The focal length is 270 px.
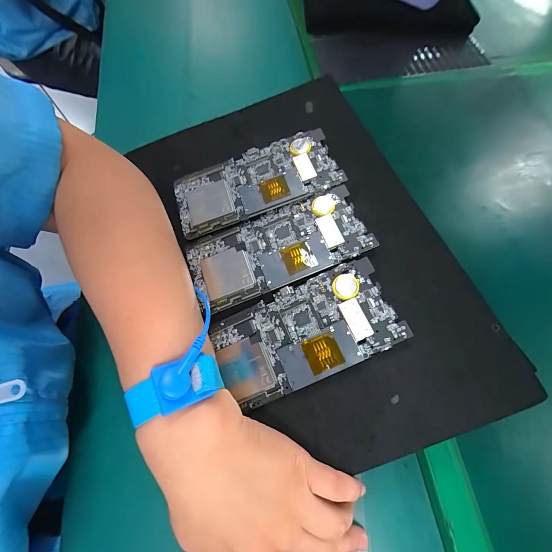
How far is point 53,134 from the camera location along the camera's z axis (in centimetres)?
17.7

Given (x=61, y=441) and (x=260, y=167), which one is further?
(x=260, y=167)

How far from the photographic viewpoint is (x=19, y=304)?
0.666ft

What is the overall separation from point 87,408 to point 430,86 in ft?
1.75

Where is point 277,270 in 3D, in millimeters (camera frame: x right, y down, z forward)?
(1, -5, 225)

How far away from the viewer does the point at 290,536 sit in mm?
165

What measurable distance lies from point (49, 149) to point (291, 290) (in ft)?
0.62

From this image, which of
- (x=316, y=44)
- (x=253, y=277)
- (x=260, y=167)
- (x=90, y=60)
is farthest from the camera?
(x=90, y=60)

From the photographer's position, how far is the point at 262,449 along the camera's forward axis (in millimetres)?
172

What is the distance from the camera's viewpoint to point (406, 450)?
0.19m

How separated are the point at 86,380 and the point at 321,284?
0.748ft

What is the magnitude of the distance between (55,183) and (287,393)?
0.22 m

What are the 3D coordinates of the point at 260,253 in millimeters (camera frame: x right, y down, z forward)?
(-13, -20, 236)

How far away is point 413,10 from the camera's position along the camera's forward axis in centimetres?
32.0

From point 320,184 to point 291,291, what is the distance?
101 mm

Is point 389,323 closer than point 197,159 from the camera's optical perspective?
Yes

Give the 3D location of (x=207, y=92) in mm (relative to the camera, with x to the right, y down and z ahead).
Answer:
(-221, -593, 879)

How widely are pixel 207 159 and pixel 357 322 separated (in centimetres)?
21.5

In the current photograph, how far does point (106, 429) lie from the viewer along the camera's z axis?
24.1cm

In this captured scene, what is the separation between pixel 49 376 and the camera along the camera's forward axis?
7.38 inches

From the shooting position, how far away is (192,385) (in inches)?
6.15

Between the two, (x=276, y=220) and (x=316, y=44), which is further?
(x=316, y=44)

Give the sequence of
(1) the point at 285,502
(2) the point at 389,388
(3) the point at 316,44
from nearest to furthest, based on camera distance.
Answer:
(1) the point at 285,502 < (2) the point at 389,388 < (3) the point at 316,44
